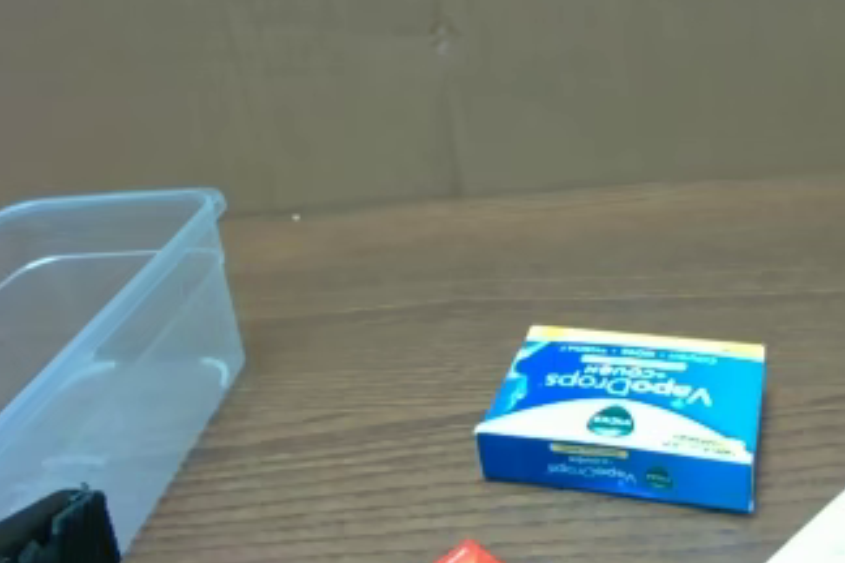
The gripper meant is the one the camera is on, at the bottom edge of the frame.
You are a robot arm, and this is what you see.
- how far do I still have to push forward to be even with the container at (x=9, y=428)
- 15.4 centimeters.
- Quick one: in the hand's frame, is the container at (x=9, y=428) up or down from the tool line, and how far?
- In the gripper's frame, the vertical correction needed to align with the container at (x=9, y=428) is 10.5 centimeters down.
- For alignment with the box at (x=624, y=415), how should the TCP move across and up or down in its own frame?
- Aligning the claw with the box at (x=624, y=415) in the tool frame takes 4.9 centimeters right and 14.7 centimeters down.
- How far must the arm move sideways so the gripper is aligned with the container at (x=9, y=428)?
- 16.5 centimeters left to line up with the container at (x=9, y=428).
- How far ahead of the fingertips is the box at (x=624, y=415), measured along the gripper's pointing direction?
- Approximately 21.9 centimeters.
